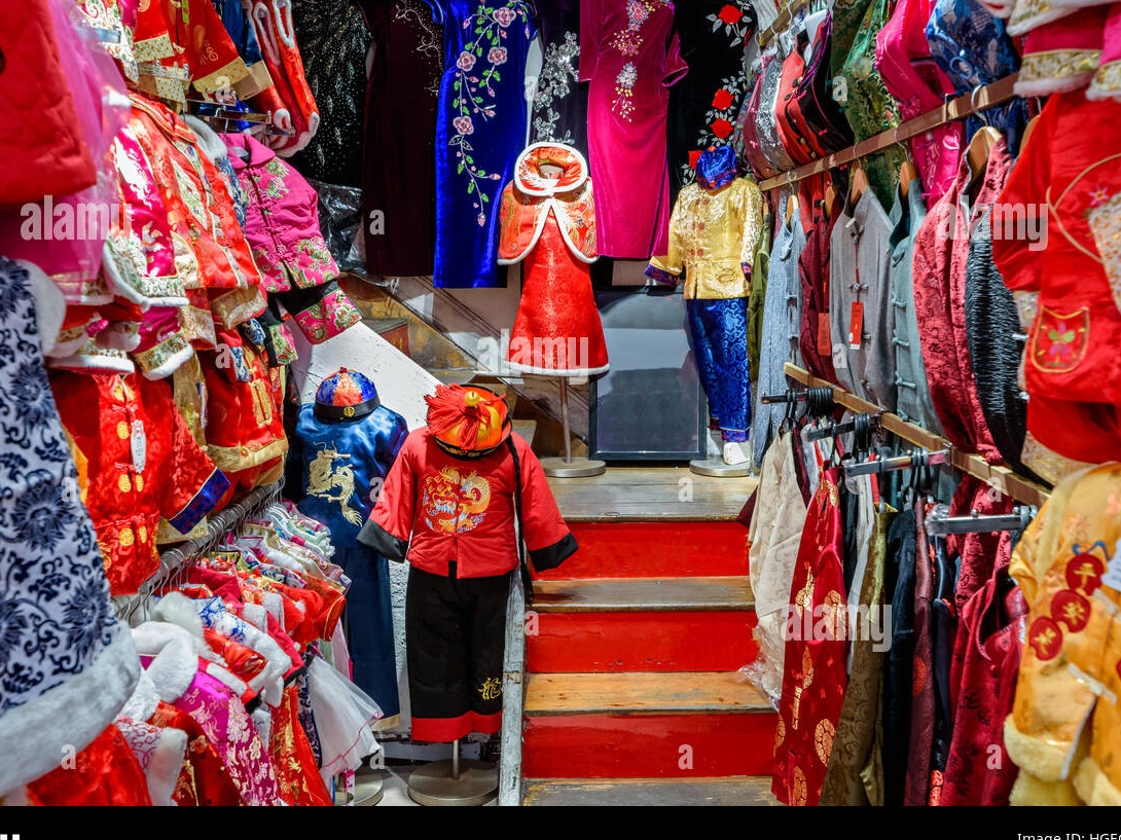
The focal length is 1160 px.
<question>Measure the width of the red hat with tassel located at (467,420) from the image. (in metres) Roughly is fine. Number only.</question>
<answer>0.2</answer>
